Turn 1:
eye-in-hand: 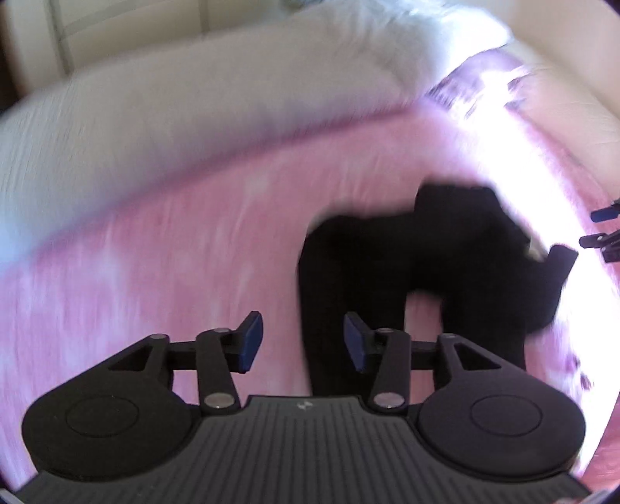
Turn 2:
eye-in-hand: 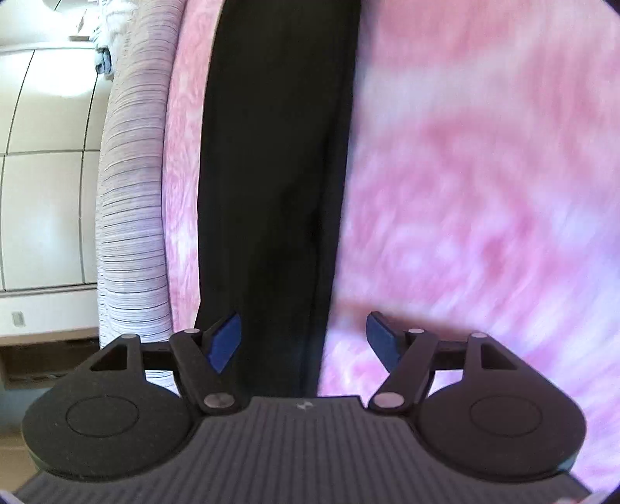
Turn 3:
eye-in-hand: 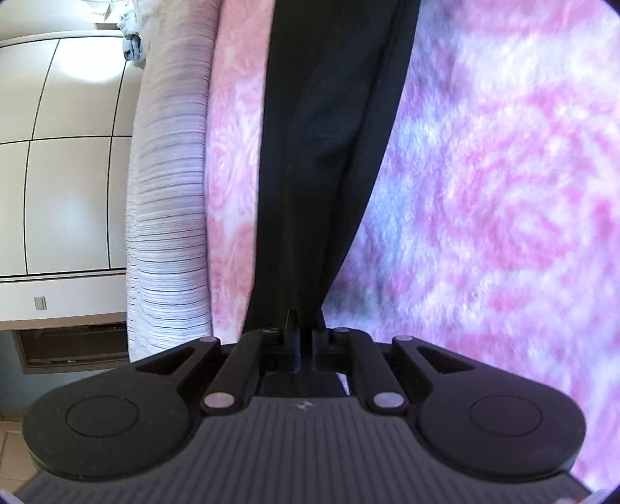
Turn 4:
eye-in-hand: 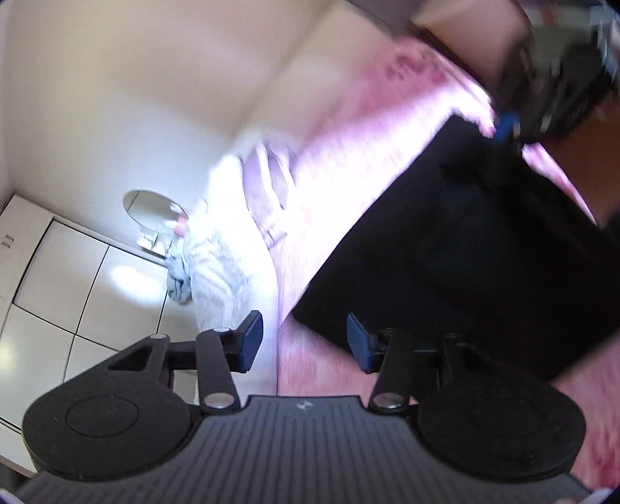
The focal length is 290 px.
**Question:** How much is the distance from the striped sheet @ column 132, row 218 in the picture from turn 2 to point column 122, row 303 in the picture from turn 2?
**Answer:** 6.2 in

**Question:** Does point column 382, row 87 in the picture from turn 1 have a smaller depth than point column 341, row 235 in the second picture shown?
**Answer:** no

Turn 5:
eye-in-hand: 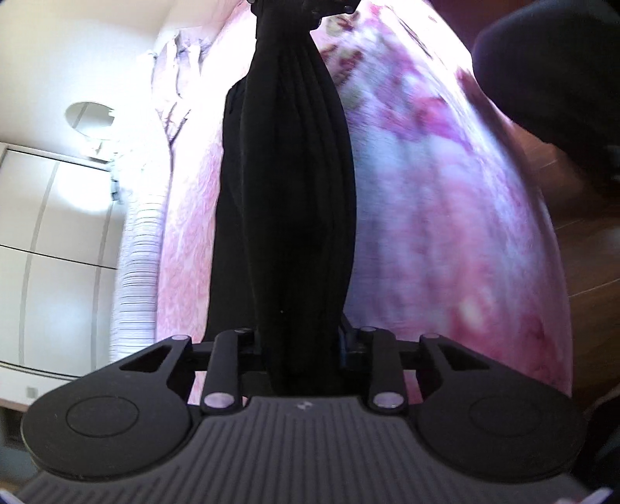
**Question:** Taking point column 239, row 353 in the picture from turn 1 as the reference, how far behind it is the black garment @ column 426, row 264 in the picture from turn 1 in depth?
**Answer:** 8.1 in

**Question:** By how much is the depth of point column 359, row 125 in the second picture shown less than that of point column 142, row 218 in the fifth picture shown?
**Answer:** 26.2 in

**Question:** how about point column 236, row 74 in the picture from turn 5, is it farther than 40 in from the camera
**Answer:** no

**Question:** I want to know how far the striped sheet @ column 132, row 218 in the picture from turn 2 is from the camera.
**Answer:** 17.0 in

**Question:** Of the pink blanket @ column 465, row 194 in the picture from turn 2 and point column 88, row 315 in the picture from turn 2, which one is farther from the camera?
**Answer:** point column 88, row 315 in the picture from turn 2

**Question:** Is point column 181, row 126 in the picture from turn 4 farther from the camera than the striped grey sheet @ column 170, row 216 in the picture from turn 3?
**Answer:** yes

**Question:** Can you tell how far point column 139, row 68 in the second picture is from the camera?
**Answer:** 15.4 in

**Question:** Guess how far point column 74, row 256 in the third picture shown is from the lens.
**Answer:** 53.1 in

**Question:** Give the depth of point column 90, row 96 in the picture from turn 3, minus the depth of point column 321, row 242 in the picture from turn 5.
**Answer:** 46.8 in

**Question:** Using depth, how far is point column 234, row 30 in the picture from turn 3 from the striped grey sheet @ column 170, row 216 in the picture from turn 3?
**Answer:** 12.4 in

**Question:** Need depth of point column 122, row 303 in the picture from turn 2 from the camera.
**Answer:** 17.5 in

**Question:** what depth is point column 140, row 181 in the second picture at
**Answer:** 16.9 in

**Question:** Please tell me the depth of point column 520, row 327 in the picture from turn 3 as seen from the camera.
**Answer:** 4.7 in

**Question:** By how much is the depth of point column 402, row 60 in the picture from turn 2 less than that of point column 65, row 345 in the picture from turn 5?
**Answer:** 54.7 in

